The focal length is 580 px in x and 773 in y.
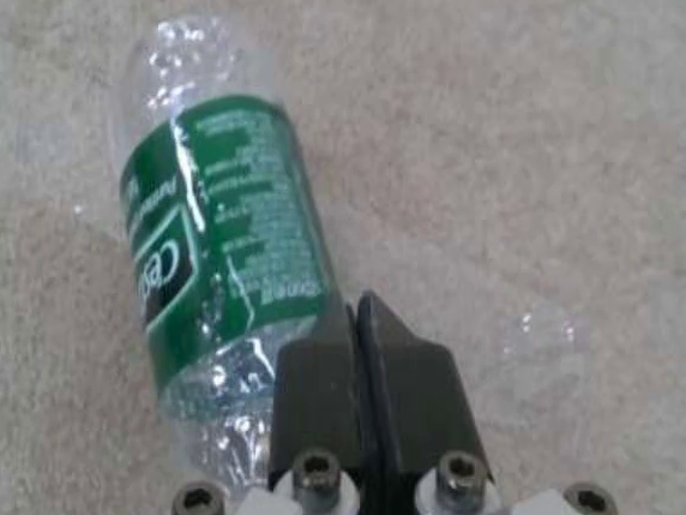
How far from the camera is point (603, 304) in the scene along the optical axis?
245mm

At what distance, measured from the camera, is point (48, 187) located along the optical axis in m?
0.222

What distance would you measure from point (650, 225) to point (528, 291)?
64 mm

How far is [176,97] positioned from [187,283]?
47 millimetres

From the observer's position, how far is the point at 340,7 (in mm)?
275

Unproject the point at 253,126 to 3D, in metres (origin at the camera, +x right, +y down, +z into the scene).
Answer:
(-0.028, -0.030, 0.181)

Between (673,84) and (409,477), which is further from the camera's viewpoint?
(673,84)

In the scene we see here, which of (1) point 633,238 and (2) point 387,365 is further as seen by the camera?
(1) point 633,238

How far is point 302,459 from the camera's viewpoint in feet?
0.310

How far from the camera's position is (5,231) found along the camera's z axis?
8.36 inches

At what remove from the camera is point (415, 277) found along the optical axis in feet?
0.774

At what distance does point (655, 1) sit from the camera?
1.001ft

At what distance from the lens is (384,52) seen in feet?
0.892

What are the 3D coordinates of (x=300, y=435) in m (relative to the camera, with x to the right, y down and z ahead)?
(-0.008, 0.023, 0.101)

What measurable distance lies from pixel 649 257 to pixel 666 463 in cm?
6.7

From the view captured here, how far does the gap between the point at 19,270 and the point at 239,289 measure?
103 millimetres

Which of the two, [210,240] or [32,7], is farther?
[32,7]
